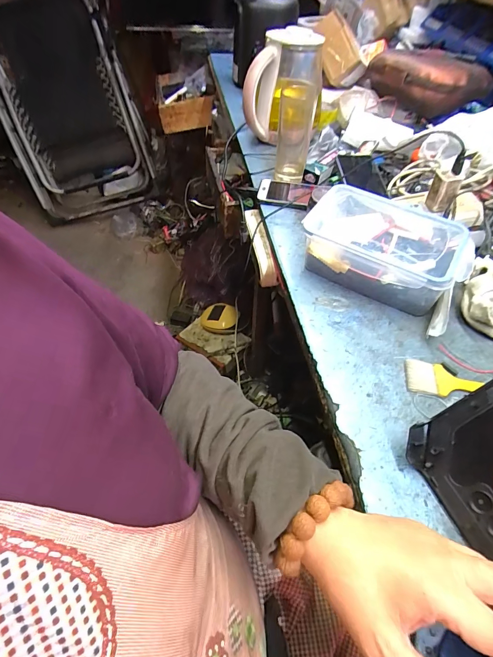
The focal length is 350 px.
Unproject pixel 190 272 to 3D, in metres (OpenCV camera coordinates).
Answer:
(-0.261, -0.259, 1.620)

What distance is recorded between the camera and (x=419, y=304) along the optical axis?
1.537ft

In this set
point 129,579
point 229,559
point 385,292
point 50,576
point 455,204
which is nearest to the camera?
point 50,576

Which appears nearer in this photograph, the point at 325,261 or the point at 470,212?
the point at 325,261

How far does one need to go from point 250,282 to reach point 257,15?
2.445ft

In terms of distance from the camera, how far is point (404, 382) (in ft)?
1.342

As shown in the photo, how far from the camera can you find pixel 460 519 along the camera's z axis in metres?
0.311

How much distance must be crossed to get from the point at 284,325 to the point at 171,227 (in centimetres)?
99.7

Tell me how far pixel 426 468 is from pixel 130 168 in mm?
2017

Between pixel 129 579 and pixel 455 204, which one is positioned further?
pixel 455 204

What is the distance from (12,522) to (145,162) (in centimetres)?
199.6

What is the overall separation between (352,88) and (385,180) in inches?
15.05

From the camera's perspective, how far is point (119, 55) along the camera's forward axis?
5.563 ft

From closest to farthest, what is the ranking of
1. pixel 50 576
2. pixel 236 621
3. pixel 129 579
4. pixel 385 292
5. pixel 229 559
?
pixel 50 576 → pixel 129 579 → pixel 236 621 → pixel 229 559 → pixel 385 292

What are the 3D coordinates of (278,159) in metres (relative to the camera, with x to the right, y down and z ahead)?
(0.073, -0.388, 0.801)

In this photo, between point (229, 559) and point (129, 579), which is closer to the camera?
point (129, 579)

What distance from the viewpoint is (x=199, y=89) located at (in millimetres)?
1269

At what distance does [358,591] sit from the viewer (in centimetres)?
24.3

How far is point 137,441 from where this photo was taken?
0.229 metres

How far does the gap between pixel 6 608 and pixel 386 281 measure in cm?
46.5

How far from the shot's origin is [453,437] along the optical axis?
0.330m

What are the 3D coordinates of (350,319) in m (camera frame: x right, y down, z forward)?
(0.141, -0.012, 0.473)

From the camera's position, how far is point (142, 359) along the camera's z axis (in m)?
0.293
